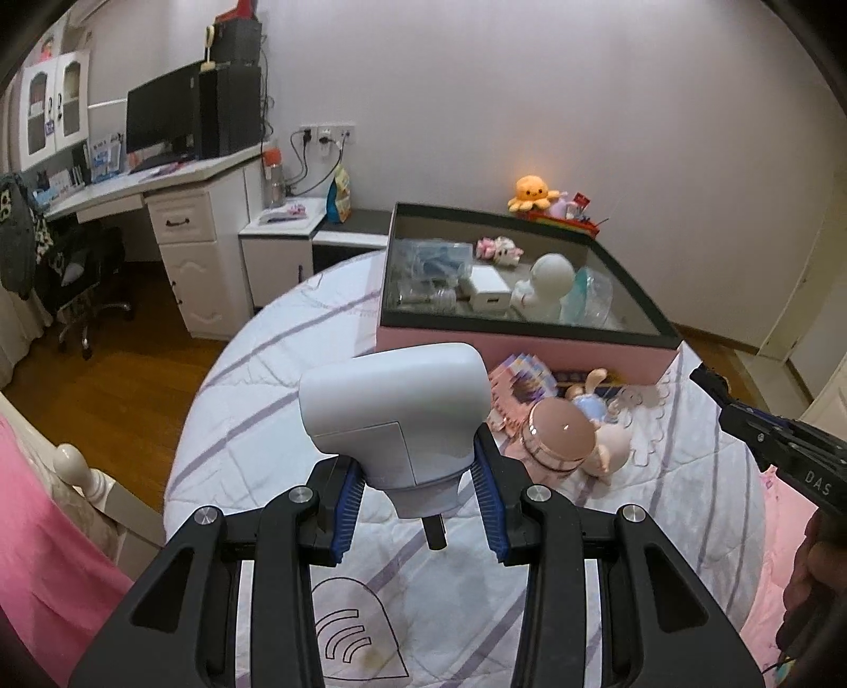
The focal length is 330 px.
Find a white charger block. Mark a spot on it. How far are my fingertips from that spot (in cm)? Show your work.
Where the fingertips would meet: at (415, 433), depth ~ 13.1 cm
White charger block: at (489, 292), depth ~ 30.4 cm
Forward = object depth - fingertip depth = 30.4 - 13.1 = 17.3 cm
Right of the fingertips ~ 7.1 cm
Down from the fingertips ~ -8.8 cm
Distance = sqrt(forward**2 + right**2 + down**2) = sqrt(17.3**2 + 7.1**2 + (-8.8)**2) = 20.7 cm
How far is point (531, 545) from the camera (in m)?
0.062
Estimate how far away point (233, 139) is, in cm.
89.6
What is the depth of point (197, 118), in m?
0.752
